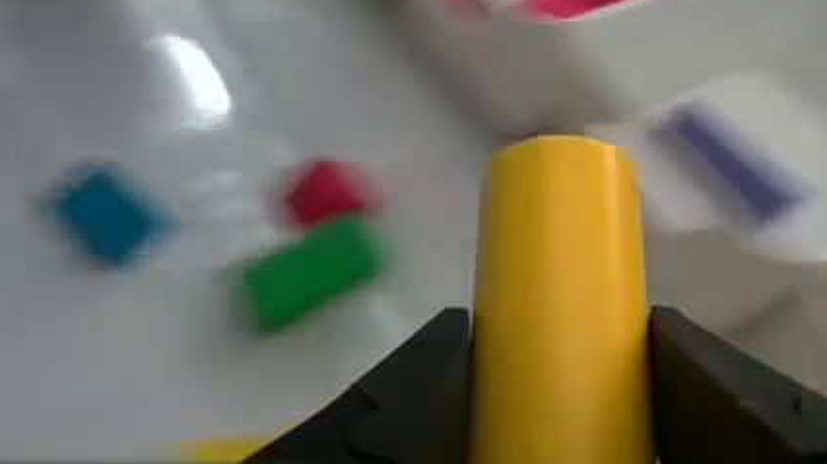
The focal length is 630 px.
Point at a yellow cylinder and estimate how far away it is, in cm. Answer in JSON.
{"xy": [562, 447], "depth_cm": 8.5}
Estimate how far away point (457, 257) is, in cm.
28.8
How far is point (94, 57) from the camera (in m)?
0.332
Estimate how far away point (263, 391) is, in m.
0.242
